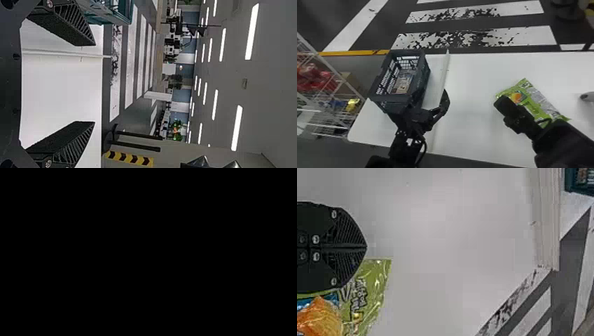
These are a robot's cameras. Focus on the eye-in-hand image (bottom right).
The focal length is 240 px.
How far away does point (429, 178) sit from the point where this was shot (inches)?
10.1 in
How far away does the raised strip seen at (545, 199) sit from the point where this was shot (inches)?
15.6 in
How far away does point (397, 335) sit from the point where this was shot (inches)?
13.1 in
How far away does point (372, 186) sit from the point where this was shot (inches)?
8.6 in
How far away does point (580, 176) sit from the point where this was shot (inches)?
16.9 in
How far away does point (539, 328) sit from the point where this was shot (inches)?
141.7 in
